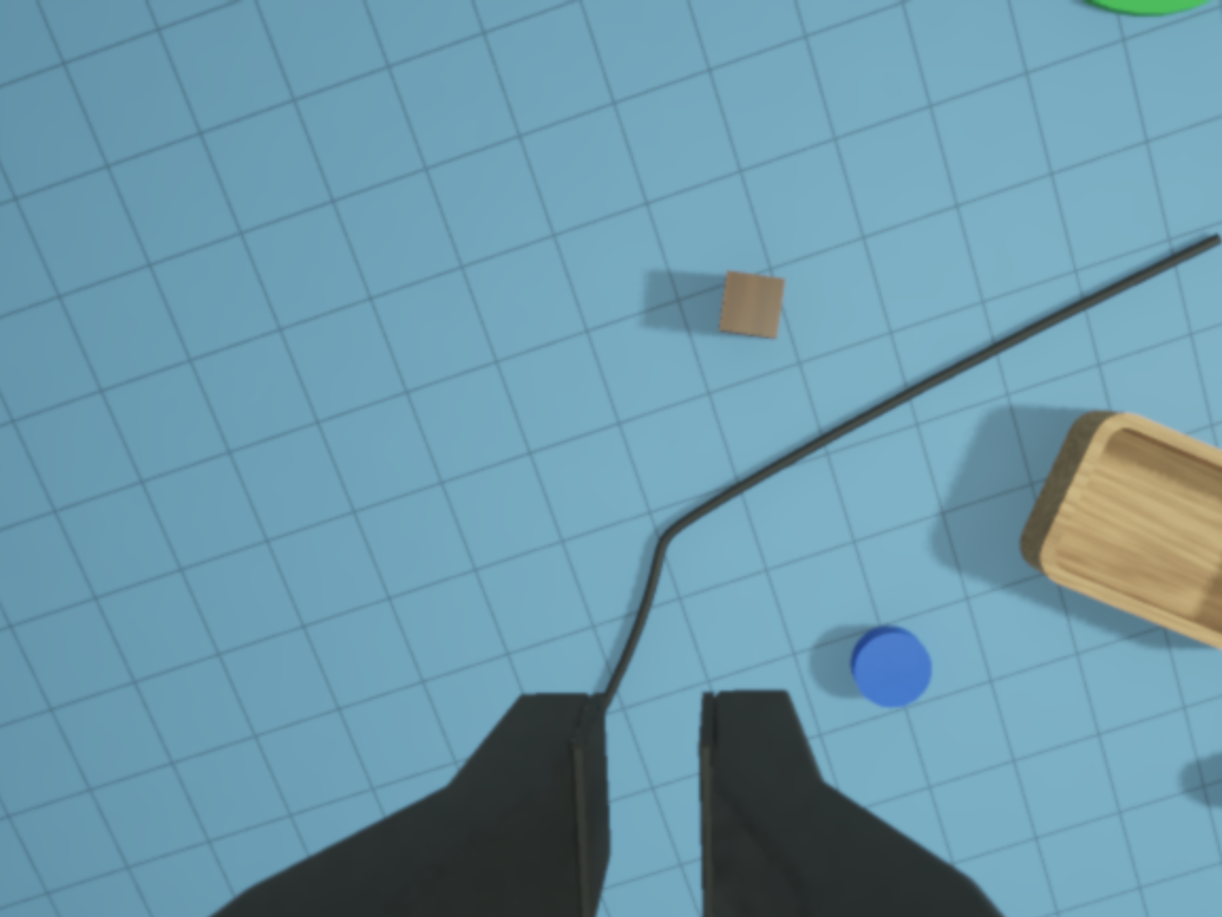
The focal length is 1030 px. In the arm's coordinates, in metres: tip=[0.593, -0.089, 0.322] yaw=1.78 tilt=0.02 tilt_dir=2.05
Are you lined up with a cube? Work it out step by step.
Cube: pixel (752, 306)
Where the gripper would land: (687, 511)
Error right in the picture ≈ 0.024 m
Error up in the picture ≈ 0.069 m
Picture right, in the arm's axes = (cos(yaw), sin(yaw)) = (cos(1.78), sin(1.78)) = (-0.208, 0.978)
Picture up, in the arm's axes = (-sin(yaw), cos(yaw)) = (-0.978, -0.208)
Move = error right × picture right + error up × picture up = 0.024 × (-0.208, 0.978) + 0.069 × (-0.978, -0.208) = (-0.072, 0.009) m
Goal = tip + move = (0.593, -0.089) + (-0.072, 0.009) = (0.521, -0.080) m
Length of the move = √((-0.072)² + 0.009²) = 0.073 m
Lined up (within 0.02 m)? 0.073 ≥ 0.02, so no
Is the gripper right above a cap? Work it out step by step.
Cap: pixel (890, 666)
Where the gripper would land: (687, 511)
Error right in the picture ≈ 0.070 m
Error up in the picture ≈ -0.055 m
Picture right, in the arm's axes = (cos(yaw), sin(yaw)) = (cos(1.78), sin(1.78)) = (-0.208, 0.978)
Picture up, in the arm's axes = (-sin(yaw), cos(yaw)) = (-0.978, -0.208)
Move = error right × picture right + error up × picture up = 0.070 × (-0.208, 0.978) + (-0.055) × (-0.978, -0.208) = (0.039, 0.080) m
Goal = tip + move = (0.593, -0.089) + (0.039, 0.080) = (0.632, -0.009) m
Length of the move = √(0.039² + 0.080²) = 0.089 m
Lined up (within 0.02 m)? 0.089 ≥ 0.02, so no
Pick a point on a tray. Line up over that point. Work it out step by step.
Tray: pixel (1191, 536)
Where the gripper would land: (687, 511)
Error right in the picture ≈ 0.178 m
Error up in the picture ≈ -0.012 m
Picture right, in the arm's axes = (cos(yaw), sin(yaw)) = (cos(1.78), sin(1.78)) = (-0.208, 0.978)
Picture up, in the arm's axes = (-sin(yaw), cos(yaw)) = (-0.978, -0.208)
Move = error right × picture right + error up × picture up = 0.178 × (-0.208, 0.978) + (-0.012) × (-0.978, -0.208) = (-0.025, 0.177) m
Goal = tip + move = (0.593, -0.089) + (-0.025, 0.177) = (0.568, 0.088) m
Length of the move = √((-0.025)² + 0.177²) = 0.179 m
Lined up before the move (within 0.02 m)? 0.179 ≥ 0.02, so no
